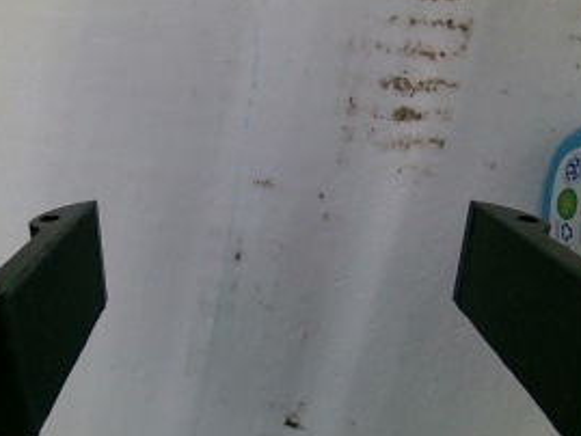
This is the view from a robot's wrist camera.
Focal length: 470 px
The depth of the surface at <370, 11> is 0.179 metres.
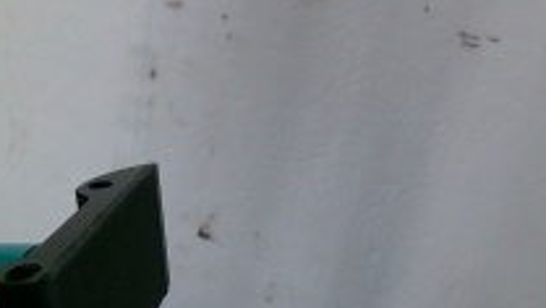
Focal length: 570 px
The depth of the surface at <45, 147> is 0.280 metres.
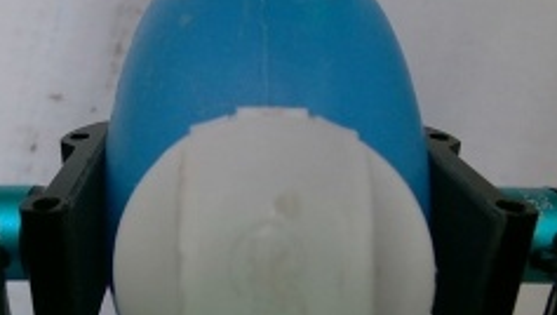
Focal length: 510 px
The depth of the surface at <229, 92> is 0.078 metres.
